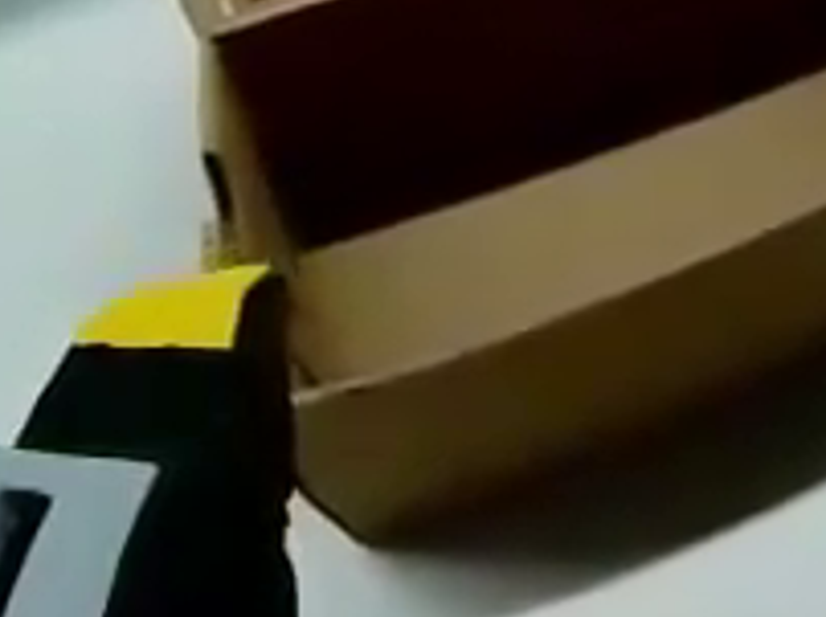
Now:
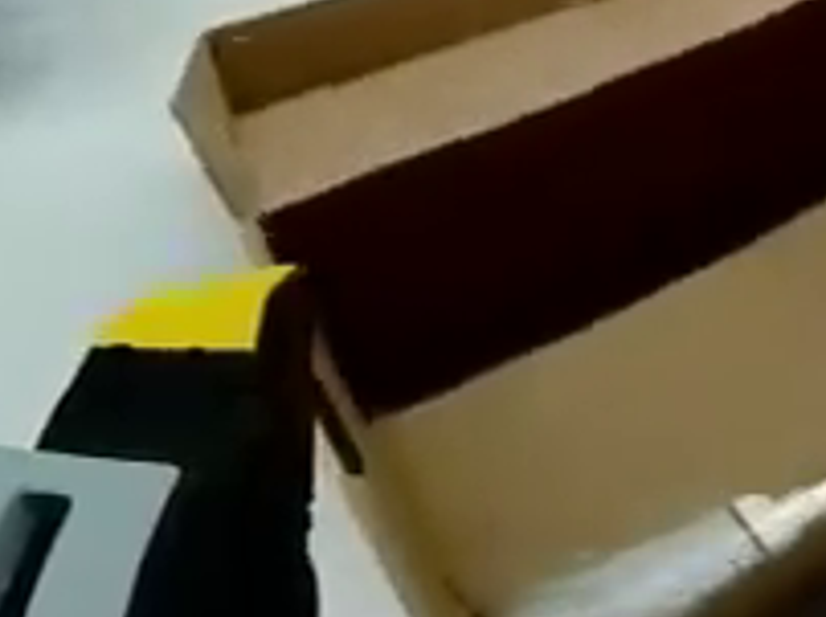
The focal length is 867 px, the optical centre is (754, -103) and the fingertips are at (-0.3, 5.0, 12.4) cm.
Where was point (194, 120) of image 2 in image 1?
out of view
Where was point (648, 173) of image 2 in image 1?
[586, 35]
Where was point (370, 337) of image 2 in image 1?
[310, 169]
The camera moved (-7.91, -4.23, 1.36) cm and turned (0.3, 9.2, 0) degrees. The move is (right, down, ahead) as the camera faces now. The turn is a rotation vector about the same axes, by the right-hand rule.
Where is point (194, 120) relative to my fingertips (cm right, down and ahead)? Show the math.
In image 1: out of view, so can't triangulate
Depth by eye: about 21.1 cm
Right of the camera: about -16.6 cm
Down from the camera: about 6.6 cm
From the fingertips = (right, down, depth) - fingertips = (-16.6, 6.6, 21.1) - (-0.3, 5.0, 12.4) = (-16.3, 1.6, 8.7) cm
If I closed now, would that point be between the fingertips? no
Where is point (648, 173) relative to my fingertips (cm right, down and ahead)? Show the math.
In image 1: (586, 35)
Lens distortion: small
Corrected for the turn = (586, 35) rotated by (-0.3, -9.2, 0) degrees = (435, 46)
Parallax in x = 435 - 648 = -213 px
Pixels from centre = 435 - 754 = -319 px
Depth = (focal length * move right - pixels from centre * move ahead) / parallax = (867 * (-7.91) - (-319) * 1.36) / (-213) = (-6857.97 - (-433.84)) / (-213) = -6424.13 / (-213) = 30.2 cm
Right of the camera: about -3.9 cm
Down from the camera: about 10.1 cm
From the fingertips = (right, down, depth) - fingertips = (-3.9, 10.1, 30.2) - (-0.3, 5.0, 12.4) = (-3.6, 5.1, 17.8) cm
If I closed now, would that point be between the fingertips? no
